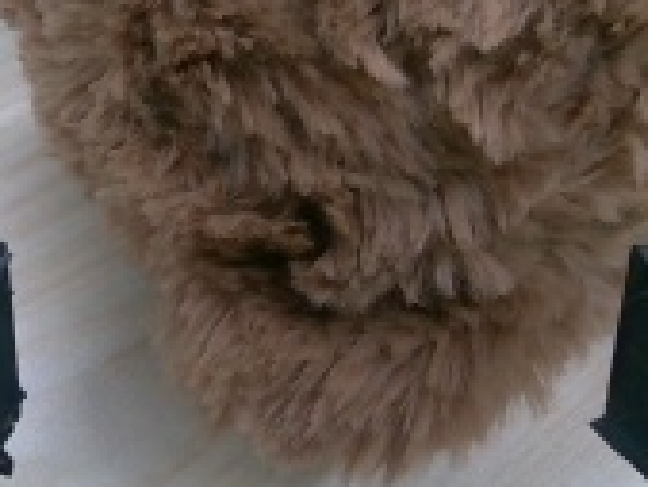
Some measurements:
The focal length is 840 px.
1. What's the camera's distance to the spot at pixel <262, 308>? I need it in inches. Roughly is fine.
5 inches.
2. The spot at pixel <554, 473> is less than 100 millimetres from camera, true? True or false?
False.
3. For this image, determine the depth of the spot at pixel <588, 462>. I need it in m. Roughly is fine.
0.18 metres.
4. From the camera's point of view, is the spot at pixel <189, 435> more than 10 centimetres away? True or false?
True.
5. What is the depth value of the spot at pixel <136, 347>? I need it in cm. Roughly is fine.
17 centimetres.
